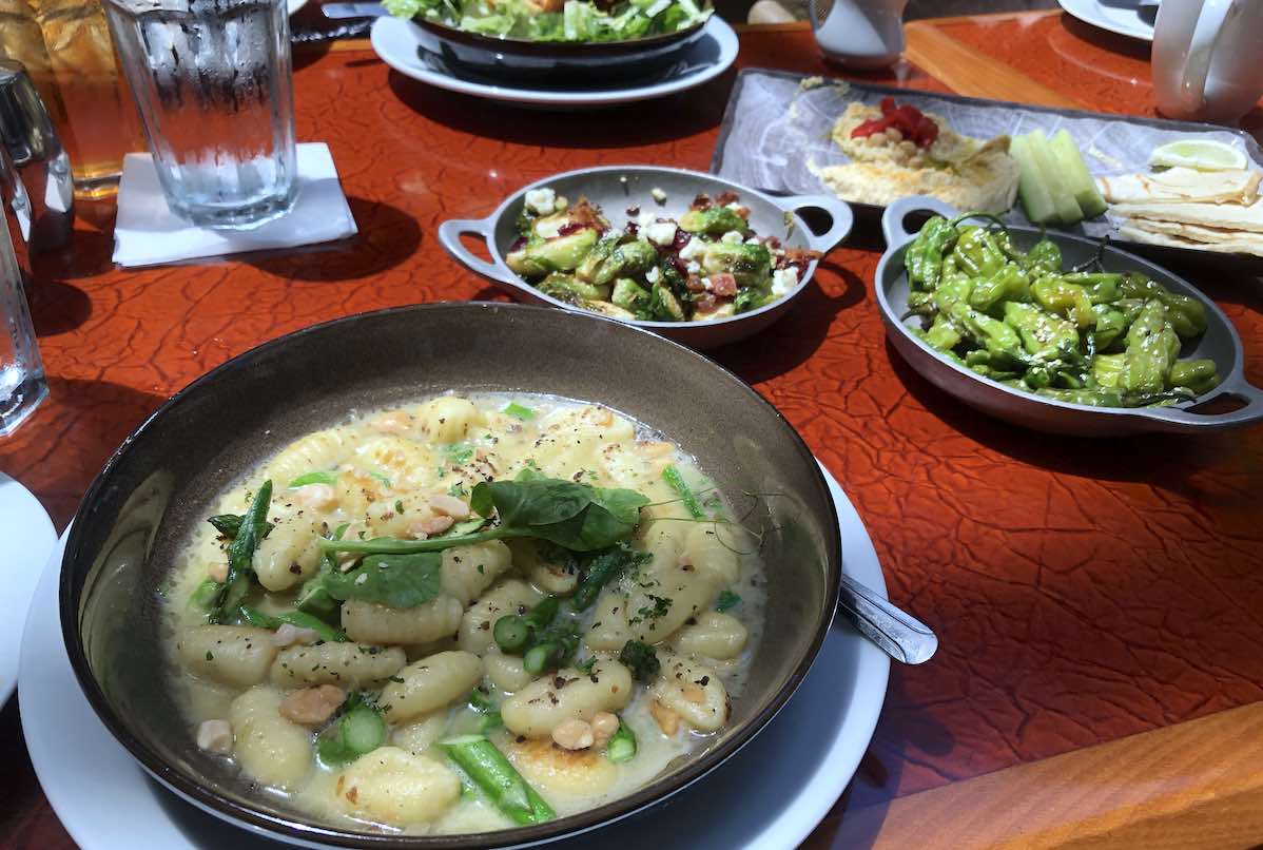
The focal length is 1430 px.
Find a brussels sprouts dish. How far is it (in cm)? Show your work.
Location: (655, 259)
Edge pixels: (510, 249), (803, 272)
Span in the image = √((803 - 510)² + (272 - 249)²) = 294 px
Physical span ≈ 13.6 cm
Distance = focal length · physical span / span in the image = 1430 · 13.6 / 294 = 66.1 cm
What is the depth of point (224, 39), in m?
0.669
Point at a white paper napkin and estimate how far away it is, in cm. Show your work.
Location: (190, 242)
Edge pixels: (114, 226), (346, 204)
Span in the image = √((346 - 114)² + (226 - 204)²) = 233 px
Physical span ≈ 11.6 cm
Distance = focal length · physical span / span in the image = 1430 · 11.6 / 233 = 71.2 cm
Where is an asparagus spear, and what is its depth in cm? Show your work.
Location: (243, 556)
Edge pixels: (221, 621), (268, 481)
Span in the image = √((268 - 221)² + (621 - 481)²) = 148 px
Physical span ≈ 5.0 cm
Distance = focal length · physical span / span in the image = 1430 · 5.0 / 148 = 48.3 cm
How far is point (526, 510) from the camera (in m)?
0.490
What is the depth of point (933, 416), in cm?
63.9
